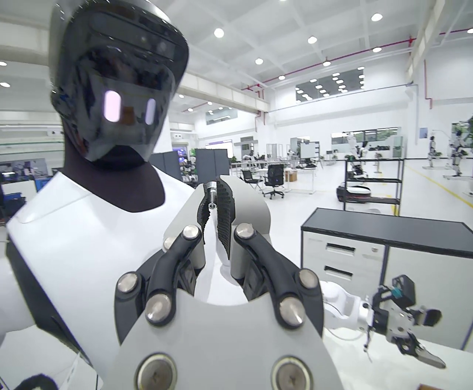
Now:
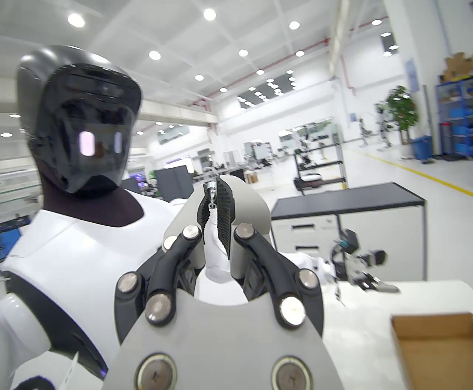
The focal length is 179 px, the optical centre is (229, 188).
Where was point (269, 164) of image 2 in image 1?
[314, 165]
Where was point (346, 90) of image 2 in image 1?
[422, 100]
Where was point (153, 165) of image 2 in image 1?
[196, 143]
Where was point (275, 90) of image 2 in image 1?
[340, 86]
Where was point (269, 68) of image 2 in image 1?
[338, 61]
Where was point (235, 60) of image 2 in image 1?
[302, 47]
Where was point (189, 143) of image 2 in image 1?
[234, 128]
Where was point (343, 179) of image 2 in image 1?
[397, 202]
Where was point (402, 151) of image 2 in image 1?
[471, 185]
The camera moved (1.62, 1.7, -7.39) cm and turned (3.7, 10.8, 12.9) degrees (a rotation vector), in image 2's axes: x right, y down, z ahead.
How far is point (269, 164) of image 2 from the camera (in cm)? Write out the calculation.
In image 1: (314, 165)
Lens distortion: small
Without the rotation = (314, 165) rotated by (-3.7, -10.8, -12.9) degrees = (270, 164)
Shift in x = 270 - 269 = 1 px, too small to triangulate
Depth: about 536.6 cm
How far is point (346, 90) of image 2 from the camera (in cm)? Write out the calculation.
In image 1: (422, 100)
Lens distortion: too large to triangulate
Depth: about 497.7 cm
